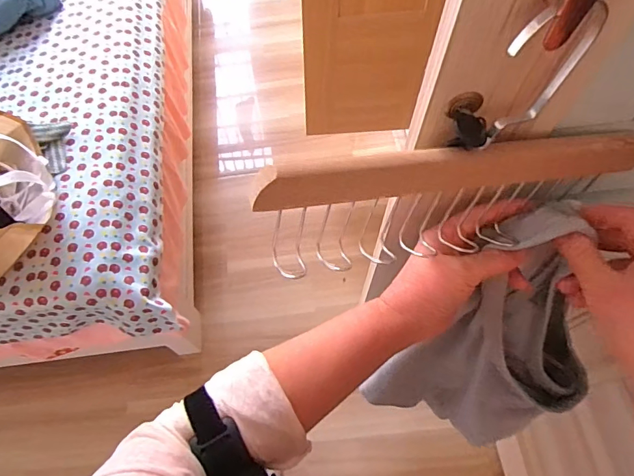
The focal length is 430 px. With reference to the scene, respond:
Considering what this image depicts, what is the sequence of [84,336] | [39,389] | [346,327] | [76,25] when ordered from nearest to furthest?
[346,327] < [84,336] < [76,25] < [39,389]

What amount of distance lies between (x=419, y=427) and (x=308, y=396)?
1.000m

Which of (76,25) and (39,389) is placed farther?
(39,389)

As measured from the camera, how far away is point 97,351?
1.147 metres

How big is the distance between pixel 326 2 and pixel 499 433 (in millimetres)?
922

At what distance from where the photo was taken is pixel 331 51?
1116 mm

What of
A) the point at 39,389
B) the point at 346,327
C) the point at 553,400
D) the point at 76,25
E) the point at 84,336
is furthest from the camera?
the point at 39,389

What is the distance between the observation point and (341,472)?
117.0 centimetres

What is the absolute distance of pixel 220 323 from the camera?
1.414 meters

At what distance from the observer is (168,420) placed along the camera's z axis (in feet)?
1.011

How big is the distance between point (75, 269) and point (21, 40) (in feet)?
2.437

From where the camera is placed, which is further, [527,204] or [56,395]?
[56,395]

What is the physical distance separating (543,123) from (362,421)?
1.086 m

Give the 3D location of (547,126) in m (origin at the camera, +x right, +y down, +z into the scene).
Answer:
(0.146, -0.072, 0.293)

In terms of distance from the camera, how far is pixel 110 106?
3.344ft

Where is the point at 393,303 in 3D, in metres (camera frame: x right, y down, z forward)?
(0.056, 0.049, 0.335)

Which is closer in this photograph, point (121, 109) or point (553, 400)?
point (553, 400)

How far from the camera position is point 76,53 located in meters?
1.089

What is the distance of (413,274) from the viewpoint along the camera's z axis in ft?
1.102

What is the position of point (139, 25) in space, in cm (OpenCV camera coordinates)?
(-50.5, -60.4, 116.1)

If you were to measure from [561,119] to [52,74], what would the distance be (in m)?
1.187

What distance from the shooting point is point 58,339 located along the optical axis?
0.971 m

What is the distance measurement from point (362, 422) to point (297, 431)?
97.7cm
